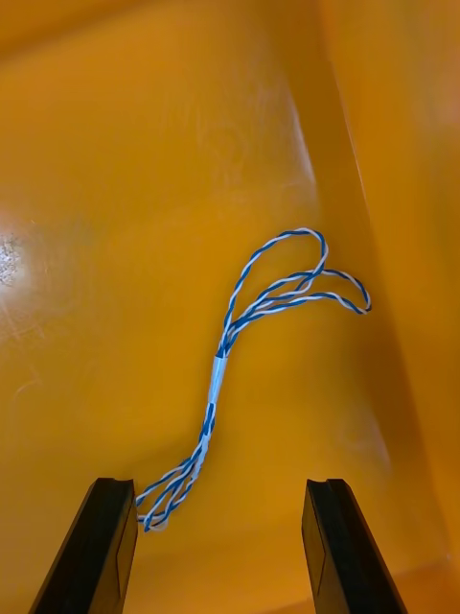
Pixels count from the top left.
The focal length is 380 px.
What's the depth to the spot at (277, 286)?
Somewhere near 5.8 inches.
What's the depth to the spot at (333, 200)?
Somewhere near 5.7 inches.
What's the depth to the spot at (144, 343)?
Somewhere near 6.1 inches.
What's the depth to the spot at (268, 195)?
Somewhere near 5.7 inches.
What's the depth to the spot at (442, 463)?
Somewhere near 6.4 inches.
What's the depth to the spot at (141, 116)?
Somewhere near 5.5 inches.
